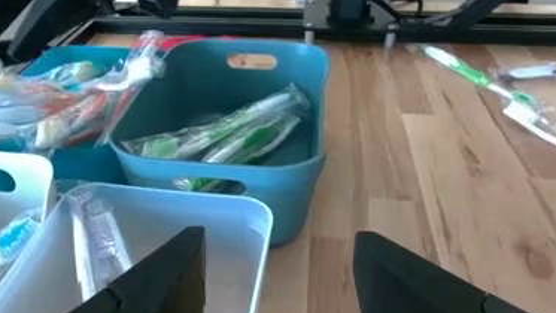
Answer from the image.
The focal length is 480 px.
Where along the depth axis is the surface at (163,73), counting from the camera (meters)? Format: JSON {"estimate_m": 0.415}
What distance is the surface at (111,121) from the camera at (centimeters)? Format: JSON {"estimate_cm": 39.4}
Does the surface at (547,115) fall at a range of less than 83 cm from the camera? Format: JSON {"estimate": true}
